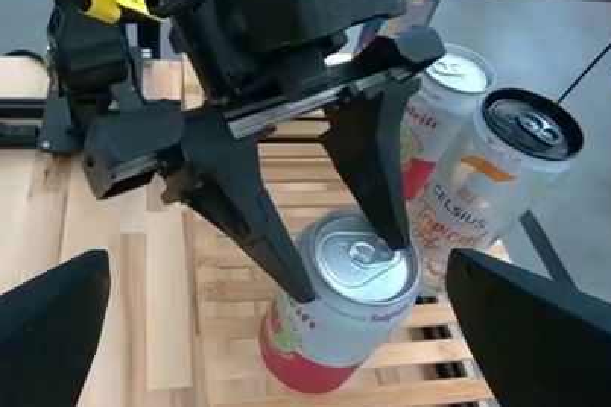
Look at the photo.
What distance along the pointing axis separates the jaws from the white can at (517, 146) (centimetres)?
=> ~14.6 cm
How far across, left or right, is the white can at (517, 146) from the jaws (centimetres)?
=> right: 13.3 cm
